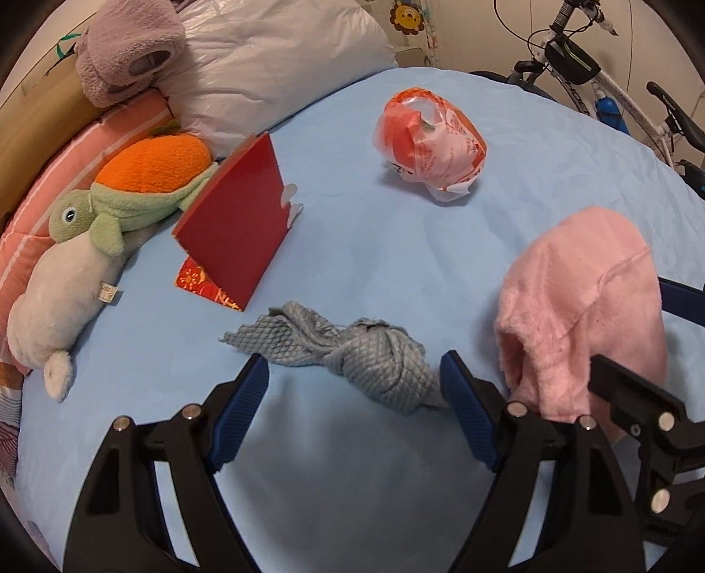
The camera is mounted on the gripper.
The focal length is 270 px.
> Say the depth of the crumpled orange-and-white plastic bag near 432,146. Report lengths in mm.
160 mm.
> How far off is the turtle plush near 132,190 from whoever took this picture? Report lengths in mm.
205 mm.
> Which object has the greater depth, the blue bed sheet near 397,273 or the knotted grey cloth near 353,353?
The blue bed sheet.
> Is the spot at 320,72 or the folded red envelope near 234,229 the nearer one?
The folded red envelope near 234,229.
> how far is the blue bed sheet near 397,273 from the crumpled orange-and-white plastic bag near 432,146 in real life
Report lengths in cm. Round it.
9 cm.
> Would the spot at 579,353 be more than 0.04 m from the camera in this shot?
Yes.
